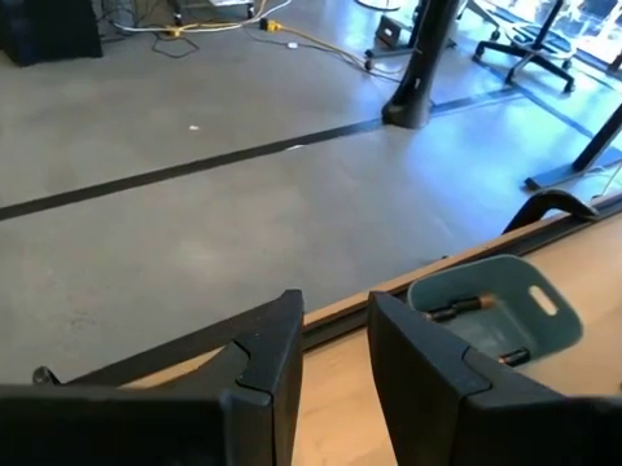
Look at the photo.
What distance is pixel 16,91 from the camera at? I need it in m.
Maybe 1.98m.
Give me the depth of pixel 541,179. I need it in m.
Its depth is about 2.09m.
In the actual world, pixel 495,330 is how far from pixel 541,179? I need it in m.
1.92m or so.
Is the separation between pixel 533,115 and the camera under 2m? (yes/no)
No
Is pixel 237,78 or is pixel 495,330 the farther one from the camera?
Looks like pixel 237,78.
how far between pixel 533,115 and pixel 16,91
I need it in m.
About 2.82m apart.
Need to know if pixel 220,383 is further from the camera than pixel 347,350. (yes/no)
No
